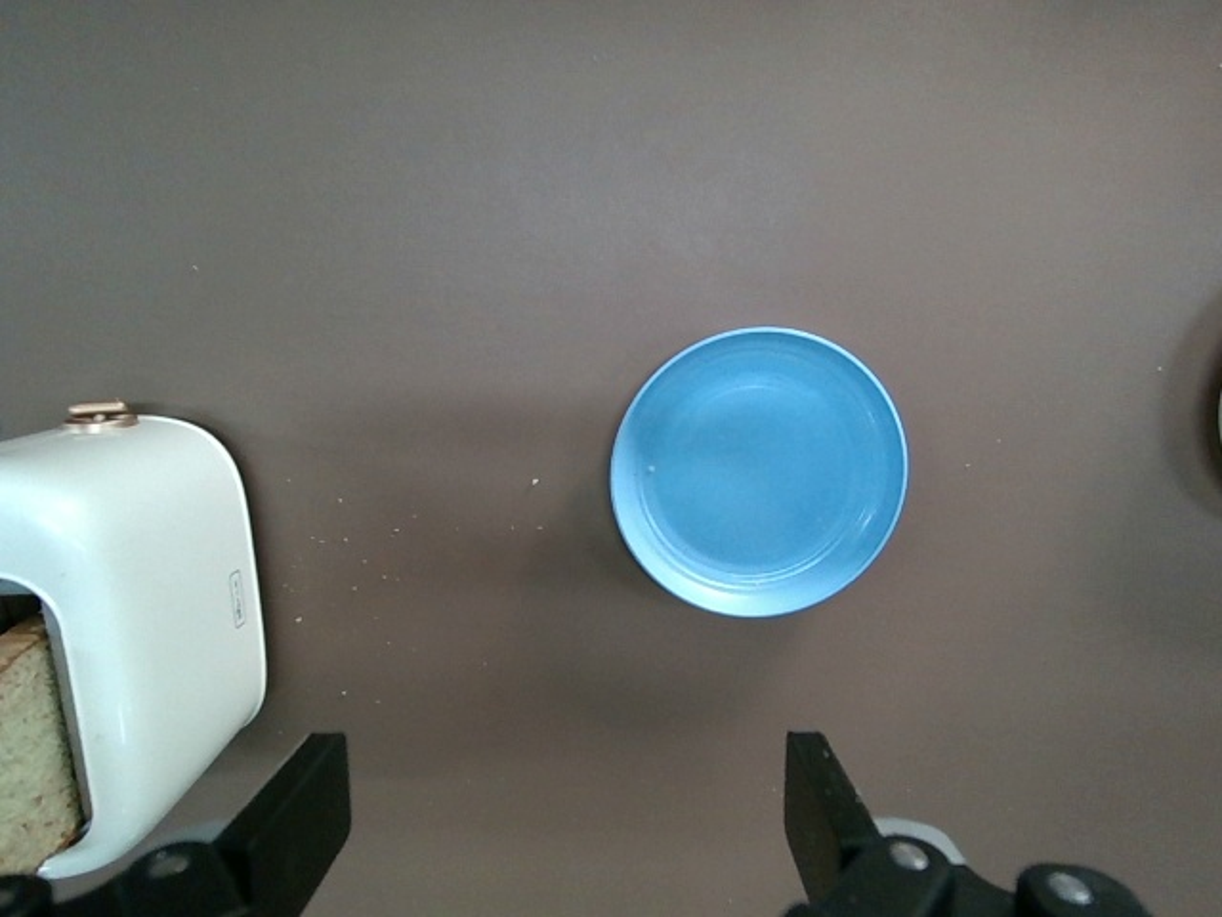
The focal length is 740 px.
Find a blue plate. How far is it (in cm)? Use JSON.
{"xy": [760, 453], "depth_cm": 50.9}
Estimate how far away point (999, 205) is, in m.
0.484
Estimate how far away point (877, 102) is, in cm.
46.7
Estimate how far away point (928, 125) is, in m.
0.472
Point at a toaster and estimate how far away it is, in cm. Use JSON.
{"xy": [125, 516], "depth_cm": 37.6}
